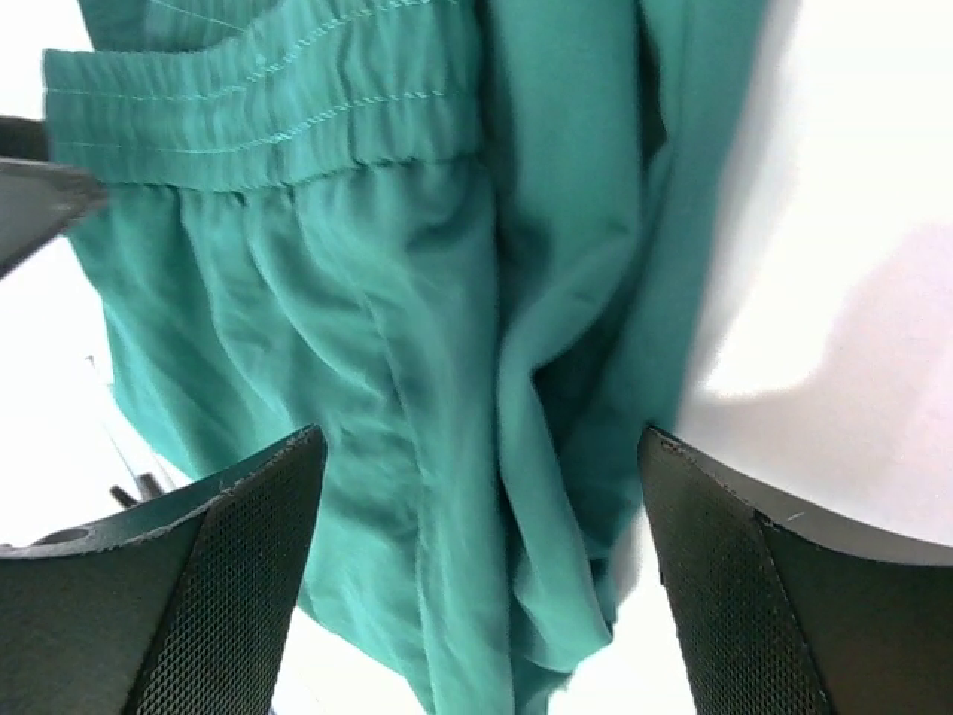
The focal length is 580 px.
The gap from the gripper tips to the waistband near column 325, row 88 is around 0.089 metres.
